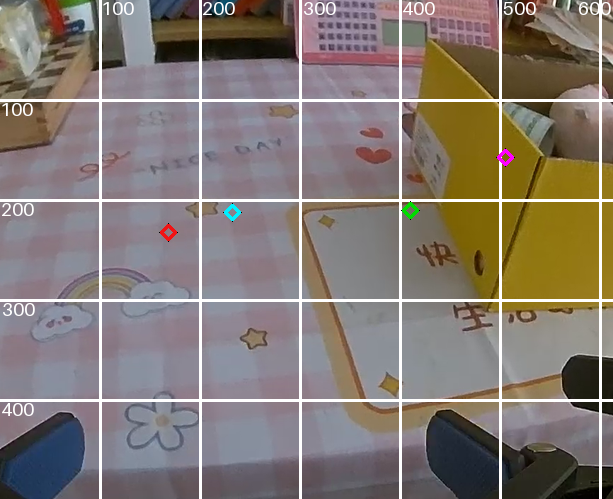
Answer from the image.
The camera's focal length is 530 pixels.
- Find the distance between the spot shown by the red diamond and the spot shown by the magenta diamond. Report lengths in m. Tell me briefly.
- 0.245 m
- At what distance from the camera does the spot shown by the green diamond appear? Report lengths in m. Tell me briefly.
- That's 0.431 m.
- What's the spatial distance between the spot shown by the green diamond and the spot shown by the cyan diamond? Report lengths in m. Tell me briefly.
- Close to 0.145 m.
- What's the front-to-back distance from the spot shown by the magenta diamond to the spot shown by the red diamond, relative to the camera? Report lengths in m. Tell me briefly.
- About 0.079 m further away.
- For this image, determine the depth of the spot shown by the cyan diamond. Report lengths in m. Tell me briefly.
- About 0.413 m.
